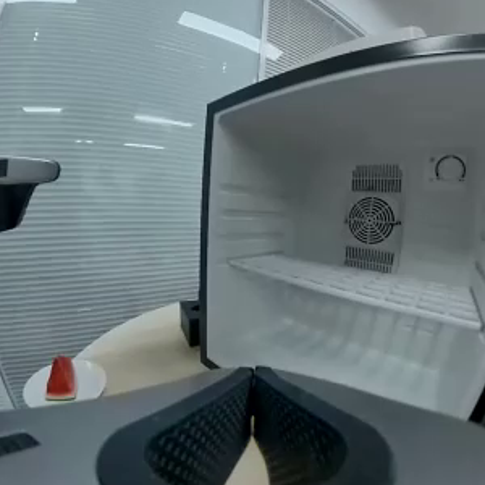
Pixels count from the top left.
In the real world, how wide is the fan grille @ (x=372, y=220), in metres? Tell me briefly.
To grasp the fan grille @ (x=372, y=220), the gripper must open about 0.081 m.

